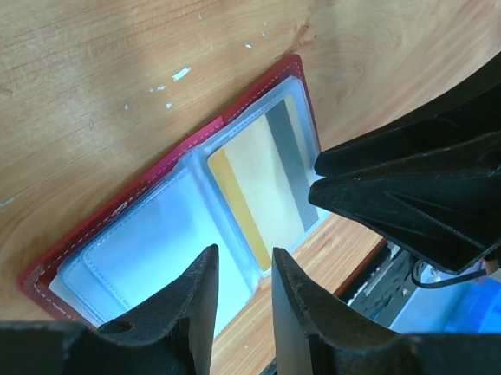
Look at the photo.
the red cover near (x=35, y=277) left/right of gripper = Left.
